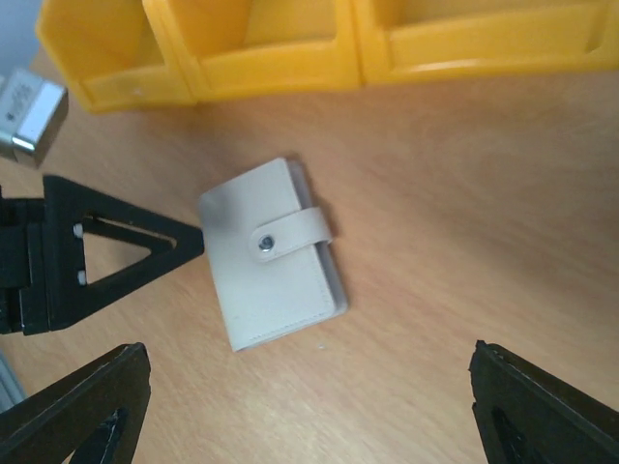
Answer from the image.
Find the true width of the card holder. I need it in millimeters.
roughly 79 mm
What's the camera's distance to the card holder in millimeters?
roughly 224 mm
